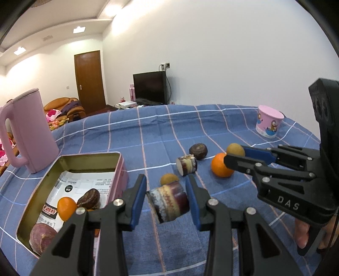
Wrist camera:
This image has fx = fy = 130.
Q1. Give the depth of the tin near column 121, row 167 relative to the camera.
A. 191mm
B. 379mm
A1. A

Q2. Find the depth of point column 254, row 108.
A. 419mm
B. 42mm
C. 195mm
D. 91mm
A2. A

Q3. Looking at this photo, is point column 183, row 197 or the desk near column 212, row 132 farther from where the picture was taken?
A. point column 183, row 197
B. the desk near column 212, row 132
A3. B

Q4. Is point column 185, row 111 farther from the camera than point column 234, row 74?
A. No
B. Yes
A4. A

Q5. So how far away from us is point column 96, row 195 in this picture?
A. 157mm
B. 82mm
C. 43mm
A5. A

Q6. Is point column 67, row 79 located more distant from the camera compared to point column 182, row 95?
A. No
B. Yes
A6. B

